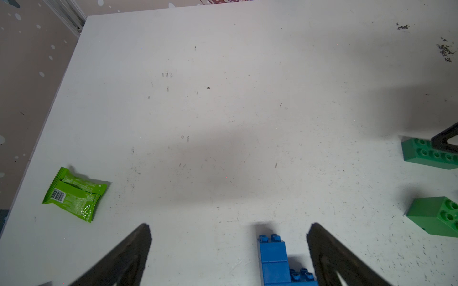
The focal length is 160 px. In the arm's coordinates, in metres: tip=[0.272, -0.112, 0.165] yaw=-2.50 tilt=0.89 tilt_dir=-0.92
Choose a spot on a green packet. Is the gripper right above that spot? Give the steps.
Green packet: at (75, 194)
Spot straight below the gripper: (229, 222)
Error right in the image ~ -0.237 m
Error up in the image ~ 0.037 m
Image right, in the arm's axes = (cos(yaw), sin(yaw)) = (cos(-2.50), sin(-2.50)) = (-0.801, -0.598)
Image up, in the arm's axes = (-sin(yaw), cos(yaw)) = (0.598, -0.801)
Move = error right * image right + error up * image up = -0.237 * (-0.801, -0.598) + 0.037 * (0.598, -0.801) = (0.212, 0.112) m
Goal = tip + move = (0.272, -0.112) + (0.212, 0.112) = (0.484, 0.000) m
Distance to move = sqrt(0.212**2 + 0.112**2) = 0.240 m
Lined up (within 0.02 m)? 0.240 >= 0.02, so no
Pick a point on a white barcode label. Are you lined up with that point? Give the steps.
White barcode label: at (58, 196)
Spot straight below the gripper: (229, 222)
Error right in the image ~ -0.264 m
Error up in the image ~ 0.035 m
Image right, in the arm's axes = (cos(yaw), sin(yaw)) = (cos(-2.50), sin(-2.50)) = (-0.801, -0.598)
Image up, in the arm's axes = (-sin(yaw), cos(yaw)) = (0.598, -0.801)
Move = error right * image right + error up * image up = -0.264 * (-0.801, -0.598) + 0.035 * (0.598, -0.801) = (0.232, 0.130) m
Goal = tip + move = (0.272, -0.112) + (0.232, 0.130) = (0.504, 0.018) m
Distance to move = sqrt(0.232**2 + 0.130**2) = 0.266 m
Lined up (within 0.02 m)? 0.266 >= 0.02, so no
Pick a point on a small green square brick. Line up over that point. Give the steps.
Small green square brick: at (415, 153)
Spot straight below the gripper: (229, 222)
Error right in the image ~ 0.286 m
Error up in the image ~ 0.089 m
Image right, in the arm's axes = (cos(yaw), sin(yaw)) = (cos(-2.50), sin(-2.50)) = (-0.801, -0.598)
Image up, in the arm's axes = (-sin(yaw), cos(yaw)) = (0.598, -0.801)
Move = error right * image right + error up * image up = 0.286 * (-0.801, -0.598) + 0.089 * (0.598, -0.801) = (-0.176, -0.242) m
Goal = tip + move = (0.272, -0.112) + (-0.176, -0.242) = (0.096, -0.354) m
Distance to move = sqrt((-0.176)**2 + (-0.242)**2) = 0.299 m
Lined up to begin with (within 0.02 m)? 0.299 >= 0.02, so no
